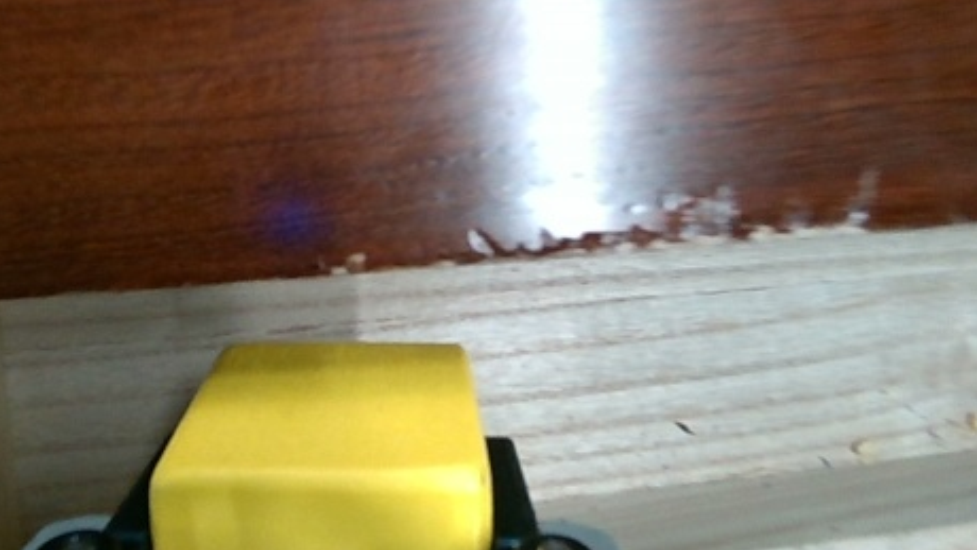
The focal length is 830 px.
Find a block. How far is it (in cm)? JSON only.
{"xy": [321, 512], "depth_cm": 11.7}
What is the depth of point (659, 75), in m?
0.142
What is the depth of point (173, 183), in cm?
13.5
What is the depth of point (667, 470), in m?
0.235
